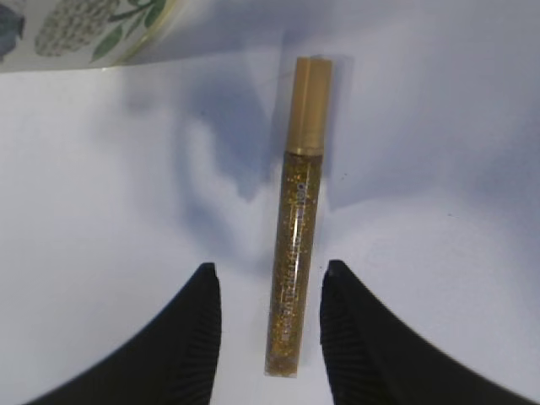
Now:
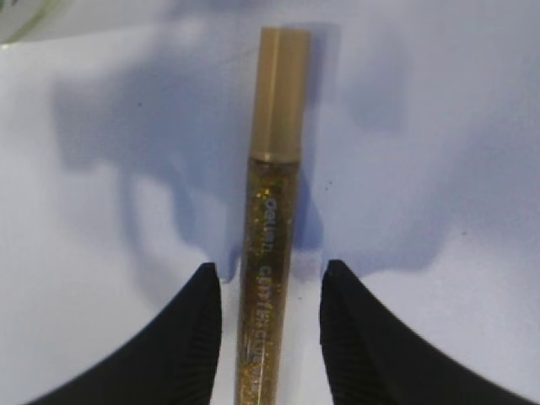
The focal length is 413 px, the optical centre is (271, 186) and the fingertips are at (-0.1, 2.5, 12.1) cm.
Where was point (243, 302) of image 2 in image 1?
[276, 265]
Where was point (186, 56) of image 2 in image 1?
[239, 77]
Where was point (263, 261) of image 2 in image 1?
[294, 232]
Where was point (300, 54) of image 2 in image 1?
[325, 76]
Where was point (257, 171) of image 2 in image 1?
[291, 162]
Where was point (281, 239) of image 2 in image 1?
[308, 214]
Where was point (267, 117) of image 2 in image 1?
[300, 121]
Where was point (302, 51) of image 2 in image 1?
[326, 74]
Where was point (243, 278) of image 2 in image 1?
[277, 244]
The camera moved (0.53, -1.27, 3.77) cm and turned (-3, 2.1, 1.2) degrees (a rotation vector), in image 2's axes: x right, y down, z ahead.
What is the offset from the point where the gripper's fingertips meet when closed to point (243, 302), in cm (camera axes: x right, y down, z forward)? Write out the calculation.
In image 1: (276, 265)
Lens distortion: small
Corrected for the turn = (276, 265) rotated by (3, -2.1, -1.2) degrees = (262, 243)
Disparity in y = 243 - 302 = -59 px
Pixels from centre = 243 - 186 = 57 px
Depth = (focal length × move down - pixels from centre × move ahead) / disparity = (413 × (-1.27) - 57 × 3.77) / (-59) = (-524.51 - 214.89) / (-59) = -739.4 / (-59) = 12.5 cm
Right of the camera = (x - centre x) × depth / focal length = (243 - 271) × 12.5 / 413 = -0.8 cm
Down from the camera = (y - centre y) × depth / focal length = (302 - 186) × 12.5 / 413 = 3.5 cm
Offset = (right, down, depth) - fingertips = (-0.8, 3.5, 12.5) - (-0.1, 2.5, 12.1) = (-0.7, 1.0, 0.4) cm
If I closed now, would that point be between the fingertips? maybe
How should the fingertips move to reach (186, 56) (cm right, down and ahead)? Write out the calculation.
In image 1: (239, 77)
Lens distortion: small
Corrected for the turn = (239, 77) rotated by (3, -2.1, -1.2) degrees = (221, 54)
Disparity in x = 221 - 186 = 35 px
Pixels from centre = 221 - 271 = -50 px
Depth = (focal length × move right - pixels from centre × move ahead) / disparity = (413 × 0.53 - (-50) × 3.77) / 35 = (218.89 - (-188.5)) / 35 = 407.39 / 35 = 11.6 cm
Right of the camera = (x - centre x) × depth / focal length = (186 - 271) × 11.6 / 413 = -2.4 cm
Down from the camera = (y - centre y) × depth / focal length = (56 - 186) × 11.6 / 413 = -3.7 cm
Offset = (right, down, depth) - fingertips = (-2.4, -3.7, 11.6) - (-0.1, 2.5, 12.1) = (-2.3, -6.2, -0.5) cm
If I closed now, would that point be between the fingertips? no
